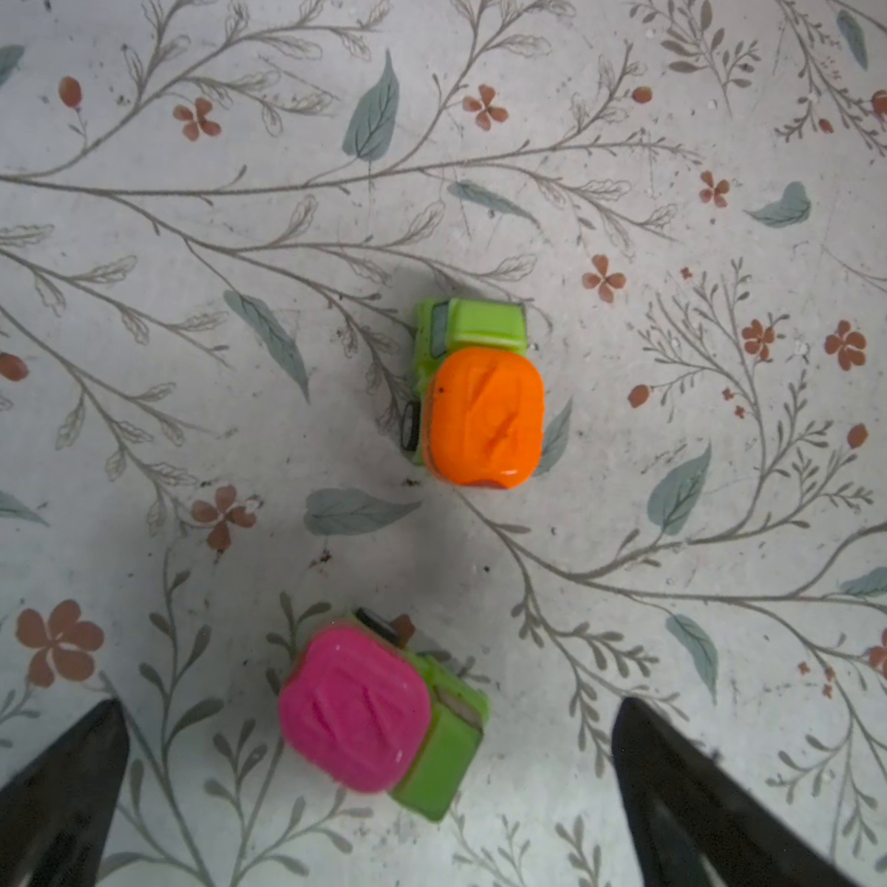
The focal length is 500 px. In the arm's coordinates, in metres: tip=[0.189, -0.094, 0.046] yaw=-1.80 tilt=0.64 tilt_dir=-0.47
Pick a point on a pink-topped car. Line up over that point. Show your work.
Pink-topped car: pixel (380, 721)
Going straight down, the gripper lands at: (357, 716)
Error right in the image ≈ 0.005 m
Error up in the image ≈ -0.001 m
Image right, in the arm's axes = (cos(yaw), sin(yaw)) = (cos(-1.80), sin(-1.80)) = (-0.227, -0.974)
Image up, in the arm's axes = (-sin(yaw), cos(yaw)) = (0.974, -0.227)
Move = error right × image right + error up × image up = 0.005 × (-0.227, -0.974) + (-0.001) × (0.974, -0.227) = (-0.002, -0.005) m
New position = tip + move = (0.189, -0.094) + (-0.002, -0.005) = (0.187, -0.099) m
Length of the move = √((-0.002)² + (-0.005)²) = 0.005 m
Lined up to begin with (within 0.02 m)? 0.005 < 0.02, so yes
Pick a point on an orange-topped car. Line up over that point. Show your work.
Orange-topped car: pixel (480, 400)
Going straight down, the gripper lands at: (357, 716)
Error right in the image ≈ 0.026 m
Error up in the image ≈ 0.061 m
Image right, in the arm's axes = (cos(yaw), sin(yaw)) = (cos(-1.80), sin(-1.80)) = (-0.227, -0.974)
Image up, in the arm's axes = (-sin(yaw), cos(yaw)) = (0.974, -0.227)
Move = error right × image right + error up × image up = 0.026 × (-0.227, -0.974) + 0.061 × (0.974, -0.227) = (0.054, -0.039) m
New position = tip + move = (0.189, -0.094) + (0.054, -0.039) = (0.243, -0.133) m
Length of the move = √(0.054² + (-0.039)²) = 0.067 m
Lined up to begin with (within 0.02 m)? 0.067 ≥ 0.02, so no
